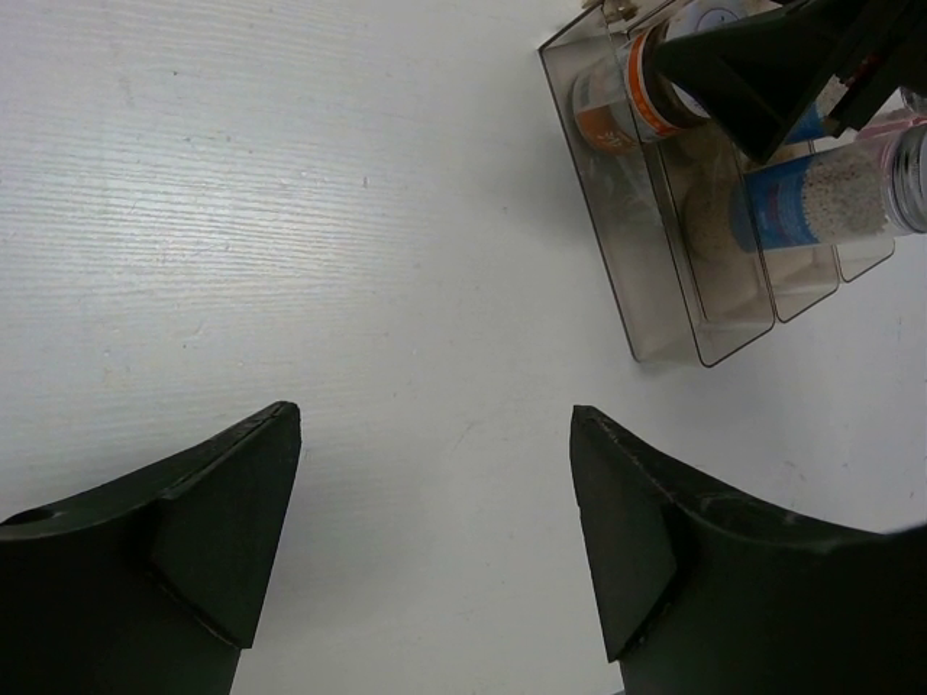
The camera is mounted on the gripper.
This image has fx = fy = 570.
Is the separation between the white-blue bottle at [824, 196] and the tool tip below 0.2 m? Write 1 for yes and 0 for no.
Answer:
0
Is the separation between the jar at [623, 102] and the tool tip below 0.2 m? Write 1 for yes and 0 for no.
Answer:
0
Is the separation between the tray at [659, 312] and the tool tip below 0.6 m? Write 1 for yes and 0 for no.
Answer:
1
